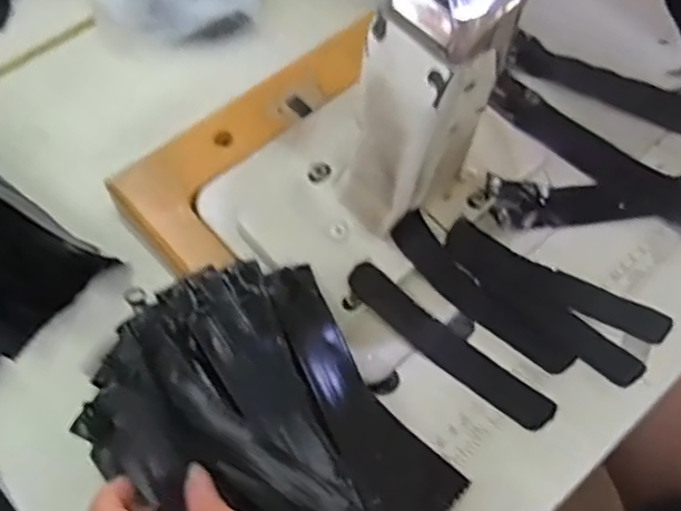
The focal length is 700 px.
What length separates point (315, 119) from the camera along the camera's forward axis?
19.90 inches

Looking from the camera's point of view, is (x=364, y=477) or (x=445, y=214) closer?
(x=364, y=477)

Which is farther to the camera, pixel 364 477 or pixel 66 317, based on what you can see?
pixel 66 317

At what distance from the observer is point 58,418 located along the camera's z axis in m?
0.420

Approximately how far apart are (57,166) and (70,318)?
0.468 feet

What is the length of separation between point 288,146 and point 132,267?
138 millimetres

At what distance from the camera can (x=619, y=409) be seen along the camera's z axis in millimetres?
409

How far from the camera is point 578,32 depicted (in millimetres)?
567

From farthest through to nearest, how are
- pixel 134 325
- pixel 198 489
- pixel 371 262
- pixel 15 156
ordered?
pixel 15 156 > pixel 371 262 > pixel 134 325 > pixel 198 489

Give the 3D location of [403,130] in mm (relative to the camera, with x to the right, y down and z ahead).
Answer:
(33, -67, 374)

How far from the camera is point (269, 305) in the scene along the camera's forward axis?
410mm

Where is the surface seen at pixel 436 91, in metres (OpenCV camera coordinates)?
(0.046, -0.079, 0.339)

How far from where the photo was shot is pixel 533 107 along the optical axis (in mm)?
510

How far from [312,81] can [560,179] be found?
0.624 ft

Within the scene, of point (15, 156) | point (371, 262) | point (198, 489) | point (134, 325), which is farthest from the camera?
point (15, 156)

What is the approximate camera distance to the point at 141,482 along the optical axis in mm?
381

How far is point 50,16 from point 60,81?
0.280ft

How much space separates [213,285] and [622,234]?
271 mm

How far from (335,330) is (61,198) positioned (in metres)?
0.245

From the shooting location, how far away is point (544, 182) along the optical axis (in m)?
0.481

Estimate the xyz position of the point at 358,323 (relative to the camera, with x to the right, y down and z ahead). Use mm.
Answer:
(11, 42, 432)

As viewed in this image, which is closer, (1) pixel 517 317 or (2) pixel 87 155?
(1) pixel 517 317

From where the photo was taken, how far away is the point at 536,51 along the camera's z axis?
0.534 meters
